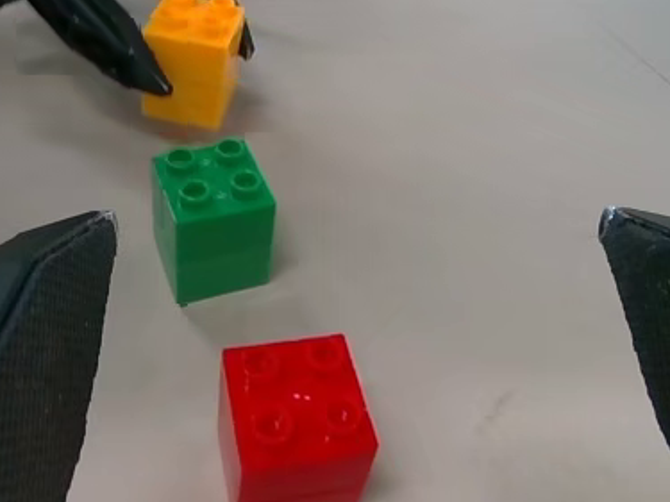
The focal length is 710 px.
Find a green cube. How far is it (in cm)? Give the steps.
Position in the image: (213, 200)
Edge pixels: (196, 149), (233, 289)
Span in the image = √((233 − 196)² + (289 − 149)²) = 145 px
Physical span ≈ 4.5 cm
Distance from the camera = focal length × physical span ÷ span in the image = 710 × 4.5 ÷ 145 = 22.0 cm
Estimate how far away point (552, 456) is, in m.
0.192
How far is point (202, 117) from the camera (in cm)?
27.2
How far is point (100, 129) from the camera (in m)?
0.274
